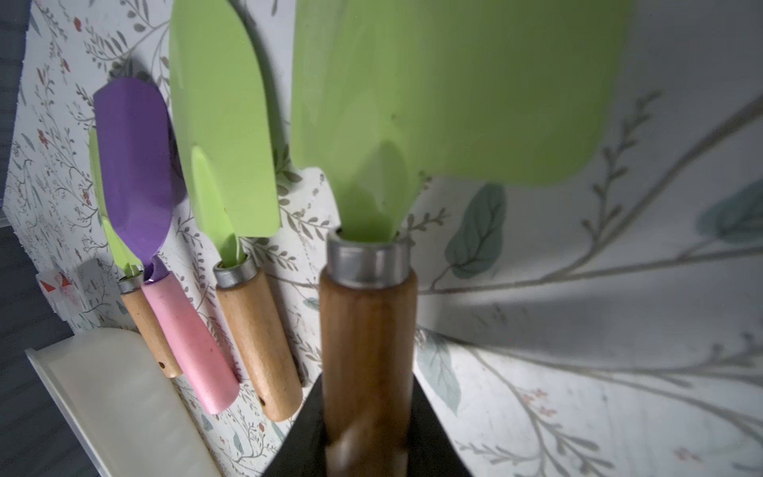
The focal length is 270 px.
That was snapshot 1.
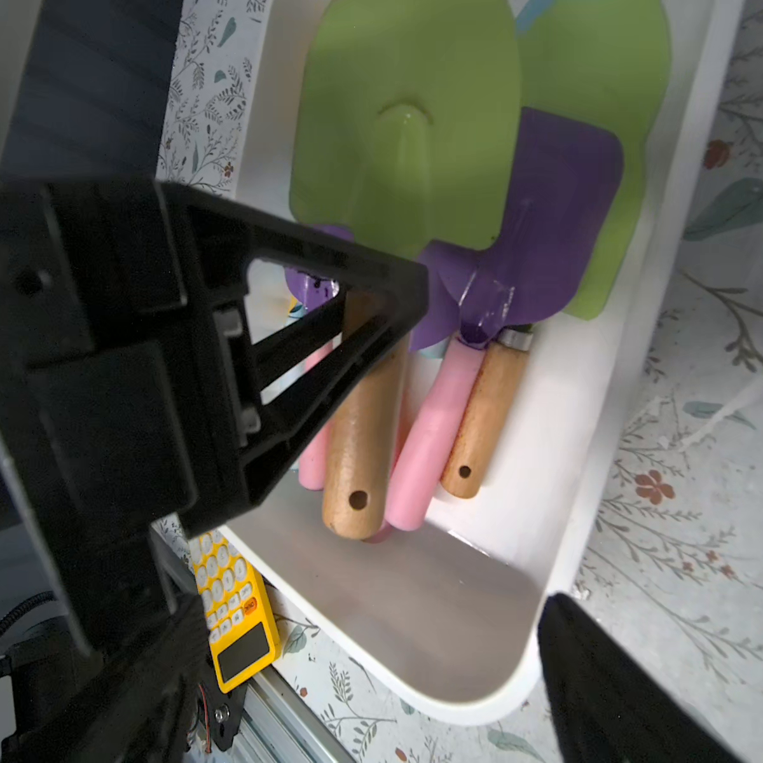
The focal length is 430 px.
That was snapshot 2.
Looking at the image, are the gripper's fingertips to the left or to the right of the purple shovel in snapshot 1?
right
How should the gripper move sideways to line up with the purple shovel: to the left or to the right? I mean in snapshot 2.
right
